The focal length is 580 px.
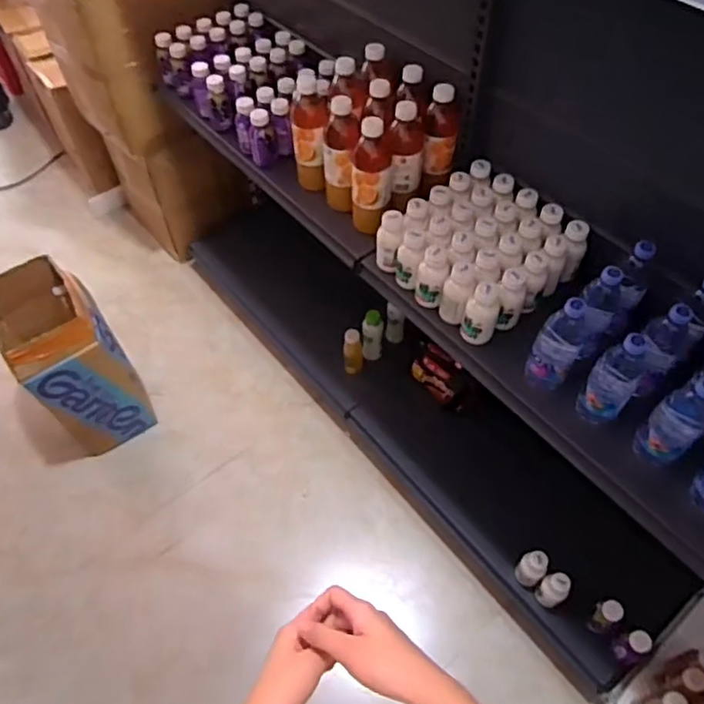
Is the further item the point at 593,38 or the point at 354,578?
the point at 354,578

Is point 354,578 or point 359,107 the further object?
point 354,578

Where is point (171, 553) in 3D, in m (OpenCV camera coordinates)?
(-0.498, 0.556, 1.610)

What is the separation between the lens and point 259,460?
1.757m

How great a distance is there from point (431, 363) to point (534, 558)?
0.567 meters

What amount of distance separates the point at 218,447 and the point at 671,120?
142.0 cm

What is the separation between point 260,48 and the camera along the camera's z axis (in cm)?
152.9

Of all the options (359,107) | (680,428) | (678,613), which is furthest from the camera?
(678,613)

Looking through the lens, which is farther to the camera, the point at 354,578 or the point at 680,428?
the point at 354,578

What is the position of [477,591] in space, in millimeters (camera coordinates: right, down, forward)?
(339, 649, 1579)

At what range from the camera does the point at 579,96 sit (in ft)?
3.585

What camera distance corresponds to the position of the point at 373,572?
1607 mm

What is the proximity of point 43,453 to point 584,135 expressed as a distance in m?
1.680

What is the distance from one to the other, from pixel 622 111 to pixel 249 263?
154.6 cm

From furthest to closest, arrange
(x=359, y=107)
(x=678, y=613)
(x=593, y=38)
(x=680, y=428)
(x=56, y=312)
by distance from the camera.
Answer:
1. (x=56, y=312)
2. (x=678, y=613)
3. (x=359, y=107)
4. (x=593, y=38)
5. (x=680, y=428)

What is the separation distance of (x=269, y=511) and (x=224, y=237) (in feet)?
3.639

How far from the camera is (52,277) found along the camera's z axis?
160.5 cm

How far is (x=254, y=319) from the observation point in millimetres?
2210

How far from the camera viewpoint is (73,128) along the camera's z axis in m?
2.168

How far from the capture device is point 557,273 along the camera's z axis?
109.5cm

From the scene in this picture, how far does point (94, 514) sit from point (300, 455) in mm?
605

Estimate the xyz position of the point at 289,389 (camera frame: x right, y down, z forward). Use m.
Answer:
(-0.202, 0.122, 1.905)

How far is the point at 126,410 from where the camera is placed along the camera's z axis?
5.634 ft
